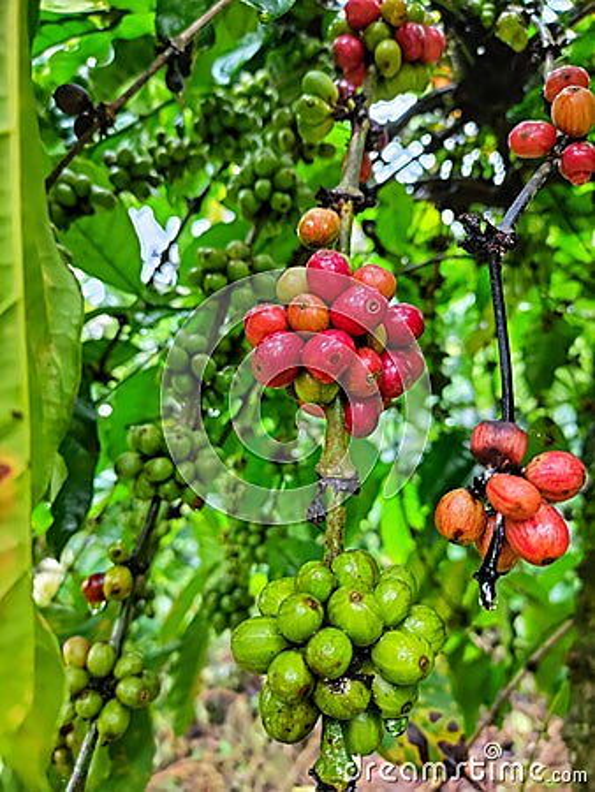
Range to the cluster of green berries at (340, 650)? (in m)
=> I'd say 0.292m.
Is it the case that the green leaf at (78, 472) lies farther from the camera than the green coffee cherry at (402, 657)? Reply YES or NO.
=> YES
What distance separates point (359, 340) from the camera? (in m)
=> Looks like 0.333m.
